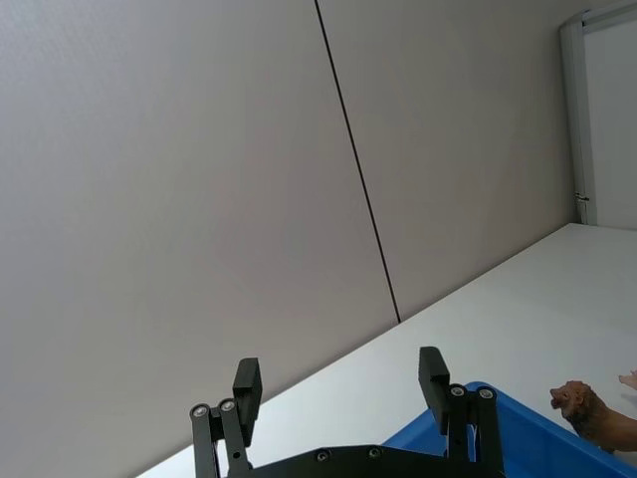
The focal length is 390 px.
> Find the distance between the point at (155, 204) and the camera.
0.438 m.
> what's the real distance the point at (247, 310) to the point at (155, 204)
0.172 m.
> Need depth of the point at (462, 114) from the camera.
0.608 m.
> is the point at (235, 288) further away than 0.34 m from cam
Yep.
